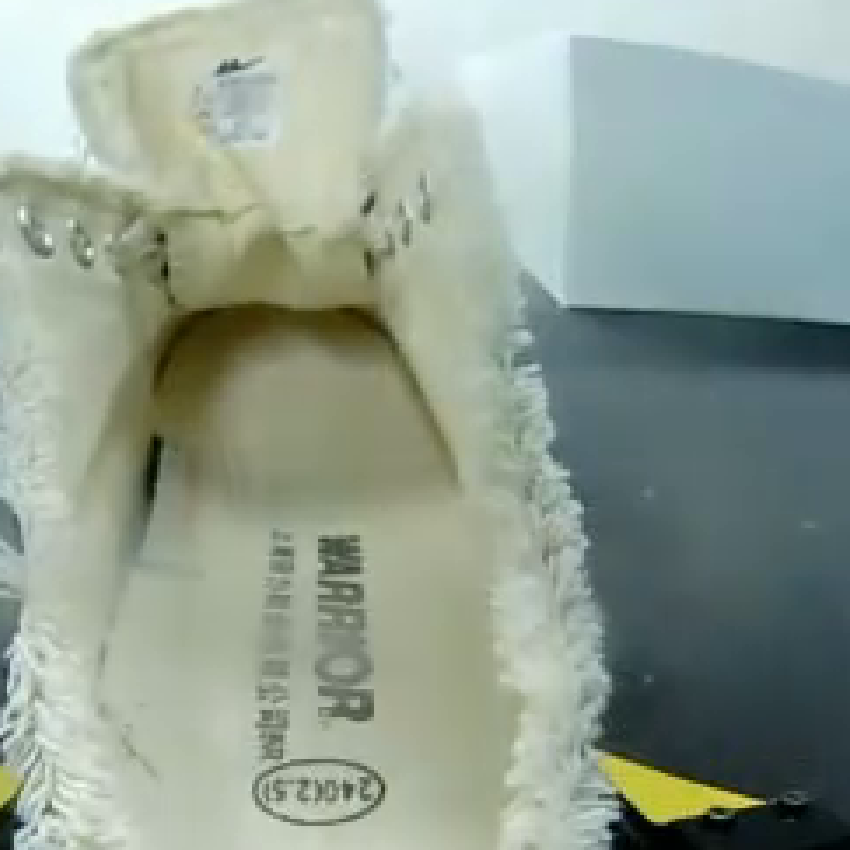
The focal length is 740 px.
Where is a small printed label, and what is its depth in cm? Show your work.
Pixel: (306, 792)
Edge pixels: (253, 792), (383, 792)
Size in the image = 383 - 253 = 130 px
Real size: about 1.8 cm
Depth = focal length * real size / size in the image = 740 * 1.8 / 130 = 10.2 cm
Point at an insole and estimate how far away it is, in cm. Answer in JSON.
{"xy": [306, 704], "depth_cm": 11.3}
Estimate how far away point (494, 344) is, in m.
0.100
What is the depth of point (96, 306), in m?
0.139
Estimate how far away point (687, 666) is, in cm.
13.9
